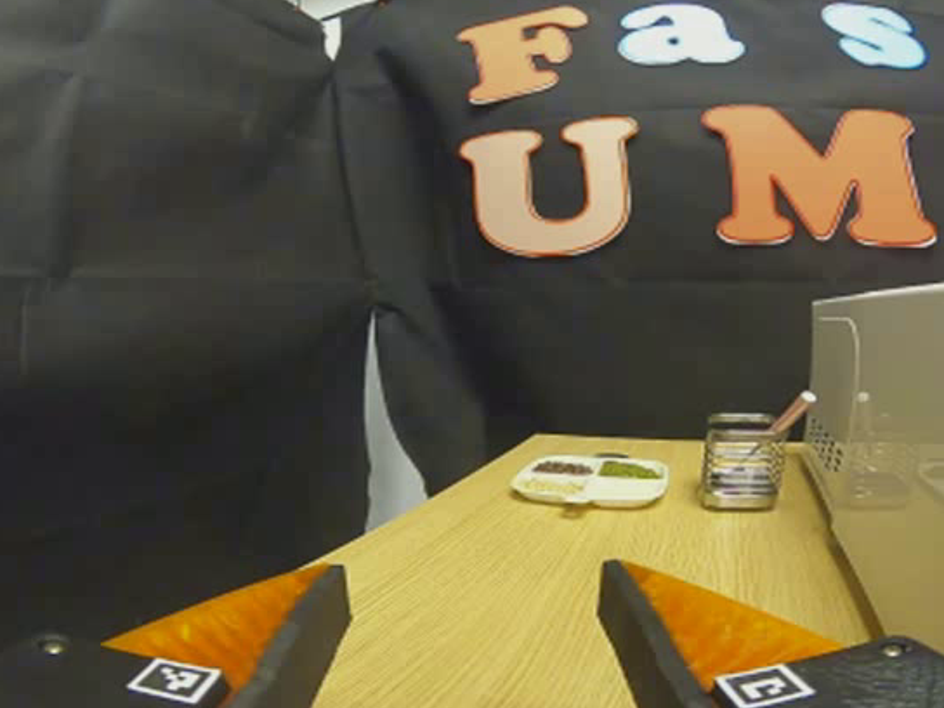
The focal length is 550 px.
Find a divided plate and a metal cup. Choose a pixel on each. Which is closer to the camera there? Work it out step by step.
Divided plate: pixel (589, 478), depth: about 59.2 cm
Metal cup: pixel (743, 462), depth: about 48.8 cm
Comparison: 48.8 < 59.2
Answer: metal cup
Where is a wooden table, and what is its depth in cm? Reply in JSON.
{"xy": [495, 693], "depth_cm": 23.2}
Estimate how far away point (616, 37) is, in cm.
90.7
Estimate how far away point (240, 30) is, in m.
0.94
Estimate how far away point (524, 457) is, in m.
0.74
